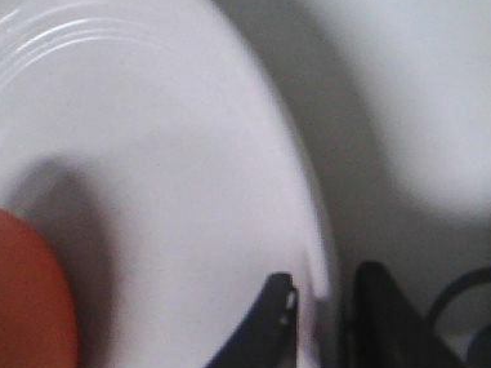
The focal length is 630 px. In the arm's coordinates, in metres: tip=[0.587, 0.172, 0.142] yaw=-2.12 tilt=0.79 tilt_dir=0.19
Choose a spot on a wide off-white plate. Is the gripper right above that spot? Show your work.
Wide off-white plate: at (90, 100)
Going straight down, the gripper lands at: (337, 317)
Error right in the picture: about -0.076 m
Error up in the picture: about 0.053 m
Picture right, in the arm's axes = (cos(yaw), sin(yaw)) = (cos(-2.12), sin(-2.12)) = (-0.522, -0.853)
Picture up, in the arm's axes = (-sin(yaw), cos(yaw)) = (0.853, -0.522)
Move = error right * picture right + error up * picture up = -0.076 * (-0.522, -0.853) + 0.053 * (0.853, -0.522) = (0.085, 0.037) m
Goal = tip + move = (0.587, 0.172) + (0.085, 0.037) = (0.672, 0.209) m
Length of the move = sqrt(0.085^2 + 0.037^2) = 0.093 m
Lined up (within 0.02 m)? 0.093 >= 0.02, so no
